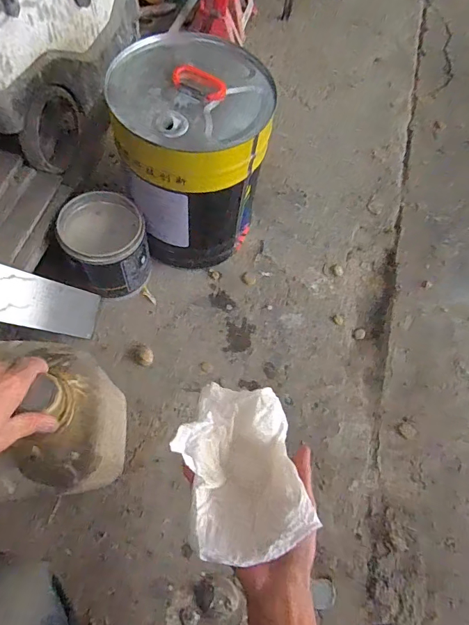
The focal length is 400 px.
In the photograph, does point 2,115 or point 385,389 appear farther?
point 385,389

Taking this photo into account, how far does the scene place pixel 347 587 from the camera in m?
0.65

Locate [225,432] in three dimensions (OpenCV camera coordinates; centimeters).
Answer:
(-0.9, 12.4, 41.2)

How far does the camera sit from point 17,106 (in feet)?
2.12

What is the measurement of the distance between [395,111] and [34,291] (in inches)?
42.64

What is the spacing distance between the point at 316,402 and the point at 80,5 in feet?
2.76

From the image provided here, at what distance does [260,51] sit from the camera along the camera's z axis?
1227 mm

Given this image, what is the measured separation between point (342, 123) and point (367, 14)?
567 millimetres

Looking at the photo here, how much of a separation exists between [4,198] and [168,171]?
1.016ft

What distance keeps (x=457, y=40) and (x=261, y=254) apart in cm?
117.5

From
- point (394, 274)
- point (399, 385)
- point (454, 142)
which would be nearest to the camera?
point (399, 385)

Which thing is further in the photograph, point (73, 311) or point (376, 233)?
point (376, 233)

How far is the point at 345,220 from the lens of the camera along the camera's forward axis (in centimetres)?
98.9

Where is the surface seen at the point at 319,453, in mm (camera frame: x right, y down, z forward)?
(159, 262, 743)

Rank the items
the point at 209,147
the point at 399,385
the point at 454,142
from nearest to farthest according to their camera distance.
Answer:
the point at 209,147, the point at 399,385, the point at 454,142

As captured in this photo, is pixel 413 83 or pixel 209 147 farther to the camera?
pixel 413 83

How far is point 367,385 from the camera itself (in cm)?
81.1

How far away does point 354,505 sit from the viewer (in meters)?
0.71

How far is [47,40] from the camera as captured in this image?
0.66m

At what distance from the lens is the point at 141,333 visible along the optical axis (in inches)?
31.57

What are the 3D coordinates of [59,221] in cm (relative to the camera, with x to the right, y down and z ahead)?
(-31.5, -16.4, 71.9)

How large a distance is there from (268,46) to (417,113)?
1.629ft

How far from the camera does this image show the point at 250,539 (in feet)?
1.21
